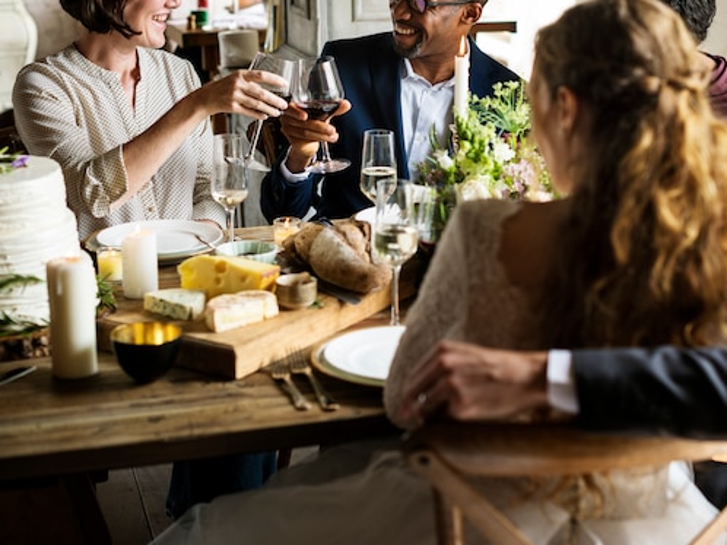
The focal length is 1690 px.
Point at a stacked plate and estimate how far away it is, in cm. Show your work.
Location: (167, 237)
Edge pixels: (91, 237), (222, 238)
Apparent size = √((222 - 91)² + (238 - 237)²) = 131 px
Actual size ≈ 22.4 cm
Distance = focal length · actual size / apparent size = 1690 · 22.4 / 131 = 289.0 cm
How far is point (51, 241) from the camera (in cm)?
241.8
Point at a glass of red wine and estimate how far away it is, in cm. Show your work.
Location: (324, 108)
Edge pixels: (323, 56), (326, 173)
Apparent size = √((326 - 323)² + (173 - 56)²) = 117 px
Actual size ≈ 20.7 cm
Distance = focal length · actual size / apparent size = 1690 · 20.7 / 117 = 299.0 cm
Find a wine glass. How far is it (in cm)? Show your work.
Location: (396, 231)
Edge pixels: (391, 325), (397, 178)
Apparent size = √((397 - 391)² + (325 - 178)²) = 147 px
Actual size ≈ 21.5 cm
Distance = focal length · actual size / apparent size = 1690 · 21.5 / 147 = 247.2 cm
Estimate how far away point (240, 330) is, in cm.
238.8
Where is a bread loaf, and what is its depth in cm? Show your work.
Location: (339, 254)
Edge pixels: (295, 234), (389, 279)
Apparent size = √((389 - 295)² + (279 - 234)²) = 104 px
Actual size ≈ 16.0 cm
Distance = focal length · actual size / apparent size = 1690 · 16.0 / 104 = 260.0 cm
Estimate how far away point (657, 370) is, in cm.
195.7
